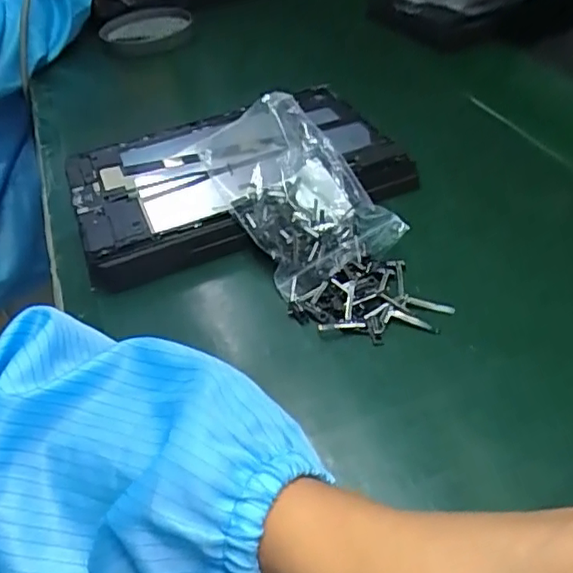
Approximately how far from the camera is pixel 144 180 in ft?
1.49

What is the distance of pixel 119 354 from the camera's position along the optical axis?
255 millimetres

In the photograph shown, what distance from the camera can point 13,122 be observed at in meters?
0.73

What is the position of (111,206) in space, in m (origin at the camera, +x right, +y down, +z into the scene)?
(-0.129, -0.059, 0.438)

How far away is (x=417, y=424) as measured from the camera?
305mm

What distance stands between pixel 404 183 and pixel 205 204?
0.15 m

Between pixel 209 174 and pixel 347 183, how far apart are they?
0.12 meters

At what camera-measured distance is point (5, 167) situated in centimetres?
77.1

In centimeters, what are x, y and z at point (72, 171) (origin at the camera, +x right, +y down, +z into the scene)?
(-16.9, -9.1, 47.0)

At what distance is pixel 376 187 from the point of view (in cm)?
45.0

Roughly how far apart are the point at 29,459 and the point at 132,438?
0.04 meters

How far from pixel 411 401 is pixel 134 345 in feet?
0.49

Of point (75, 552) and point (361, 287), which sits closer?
point (75, 552)

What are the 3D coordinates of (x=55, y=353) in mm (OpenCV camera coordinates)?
(-103, 30, 266)

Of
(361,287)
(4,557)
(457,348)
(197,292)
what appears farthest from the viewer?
(197,292)

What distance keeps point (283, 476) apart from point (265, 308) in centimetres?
18.6

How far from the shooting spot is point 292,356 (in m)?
0.34

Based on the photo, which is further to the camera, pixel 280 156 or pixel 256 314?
pixel 280 156

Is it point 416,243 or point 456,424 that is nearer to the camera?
point 456,424

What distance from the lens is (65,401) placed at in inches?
9.59

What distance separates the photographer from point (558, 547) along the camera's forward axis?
147 mm

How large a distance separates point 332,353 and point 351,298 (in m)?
0.04

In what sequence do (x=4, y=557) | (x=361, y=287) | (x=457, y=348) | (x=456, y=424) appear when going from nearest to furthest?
(x=4, y=557) → (x=456, y=424) → (x=457, y=348) → (x=361, y=287)
